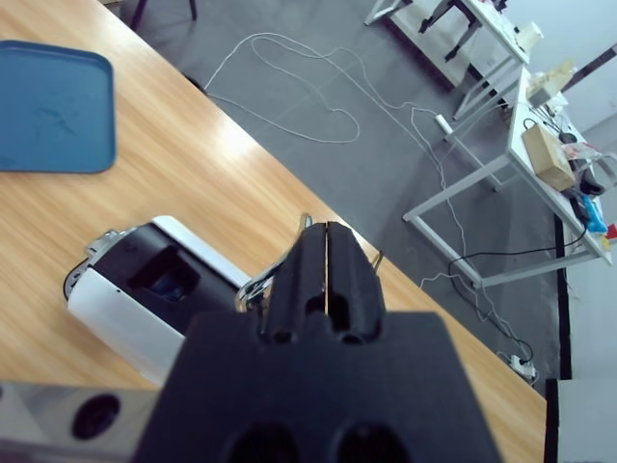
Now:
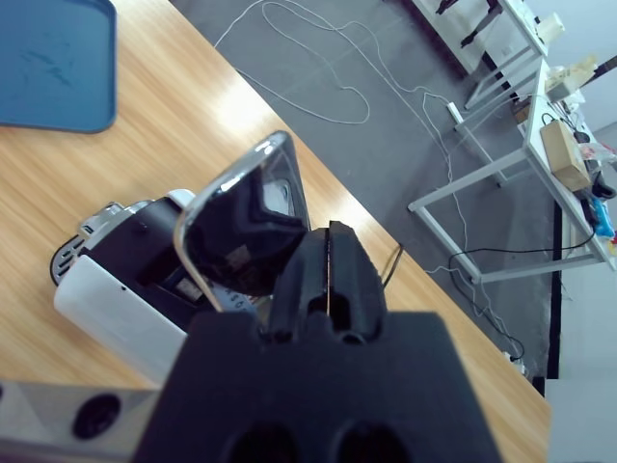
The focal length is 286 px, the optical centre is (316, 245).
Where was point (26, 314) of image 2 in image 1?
[44, 329]
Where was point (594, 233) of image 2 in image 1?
[586, 230]
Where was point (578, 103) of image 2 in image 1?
[562, 106]
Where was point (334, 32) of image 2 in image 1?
[320, 59]
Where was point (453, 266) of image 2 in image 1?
[453, 272]
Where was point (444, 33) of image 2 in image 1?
[428, 50]
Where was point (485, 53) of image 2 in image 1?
[470, 65]
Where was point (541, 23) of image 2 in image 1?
[520, 33]
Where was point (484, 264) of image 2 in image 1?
[484, 268]
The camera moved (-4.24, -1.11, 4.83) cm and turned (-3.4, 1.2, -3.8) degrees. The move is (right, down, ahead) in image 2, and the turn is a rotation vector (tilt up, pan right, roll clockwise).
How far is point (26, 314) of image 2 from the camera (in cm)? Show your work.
Match in image 1: (44, 329)
Lens distortion: too large to triangulate
Estimated depth ≈ 26.9 cm
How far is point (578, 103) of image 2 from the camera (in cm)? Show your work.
Match in image 1: (562, 106)
Lens distortion: too large to triangulate
Estimated depth ≈ 192.6 cm
